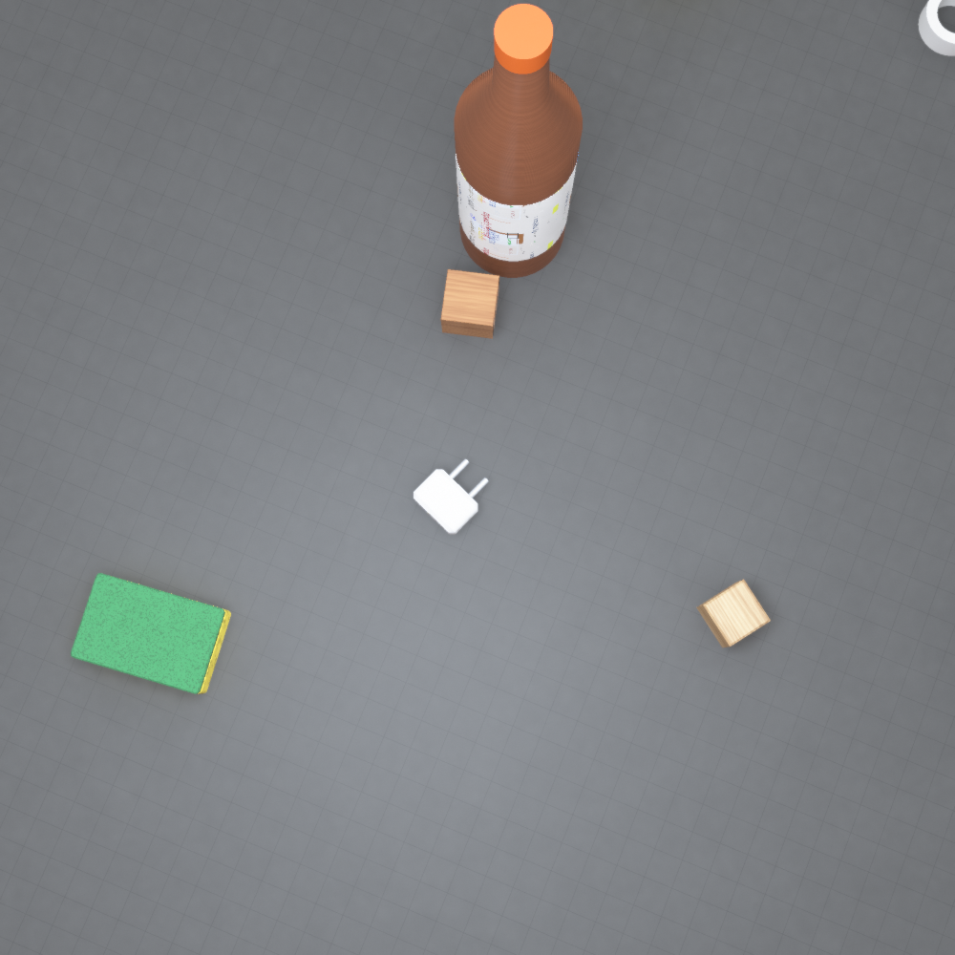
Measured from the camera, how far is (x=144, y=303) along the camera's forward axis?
0.98 metres

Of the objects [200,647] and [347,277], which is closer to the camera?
[200,647]

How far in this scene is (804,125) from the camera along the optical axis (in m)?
1.00

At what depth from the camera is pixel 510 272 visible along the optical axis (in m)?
0.97

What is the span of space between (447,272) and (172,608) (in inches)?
11.69

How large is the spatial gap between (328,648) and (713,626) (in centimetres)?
26.4

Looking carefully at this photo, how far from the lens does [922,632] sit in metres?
0.95

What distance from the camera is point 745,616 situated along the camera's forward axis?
916 millimetres

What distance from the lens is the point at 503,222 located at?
2.850ft

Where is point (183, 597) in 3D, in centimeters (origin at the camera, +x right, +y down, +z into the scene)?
(-20.4, 8.3, 94.9)

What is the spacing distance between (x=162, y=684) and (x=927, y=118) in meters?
0.68

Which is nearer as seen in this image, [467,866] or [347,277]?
[467,866]

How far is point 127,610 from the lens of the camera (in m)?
0.92

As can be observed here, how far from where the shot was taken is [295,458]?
3.173ft

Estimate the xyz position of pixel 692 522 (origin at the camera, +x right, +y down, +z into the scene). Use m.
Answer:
(0.151, 0.032, 0.959)

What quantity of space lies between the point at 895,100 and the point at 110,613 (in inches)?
26.40
